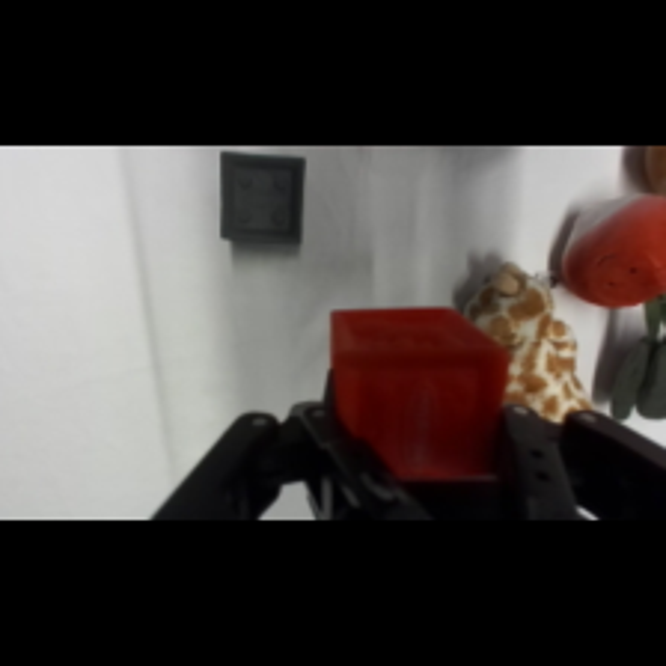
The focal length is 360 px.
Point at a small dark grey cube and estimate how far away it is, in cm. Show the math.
Location: (263, 197)
Endpoints: (221, 199), (301, 199)
Apparent span = 301 − 221 = 80 px
Real span ≈ 5.4 cm
Distance from the camera = focal length × real span / apparent span = 360 × 5.4 / 80 = 24.3 cm
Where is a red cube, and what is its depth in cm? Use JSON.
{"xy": [414, 390], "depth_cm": 11.2}
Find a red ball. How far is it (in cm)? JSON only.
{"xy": [628, 251], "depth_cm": 24.8}
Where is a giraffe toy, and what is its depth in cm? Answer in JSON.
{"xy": [530, 346], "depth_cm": 27.7}
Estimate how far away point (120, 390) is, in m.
0.319
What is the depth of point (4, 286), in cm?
29.2
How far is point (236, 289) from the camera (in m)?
0.304
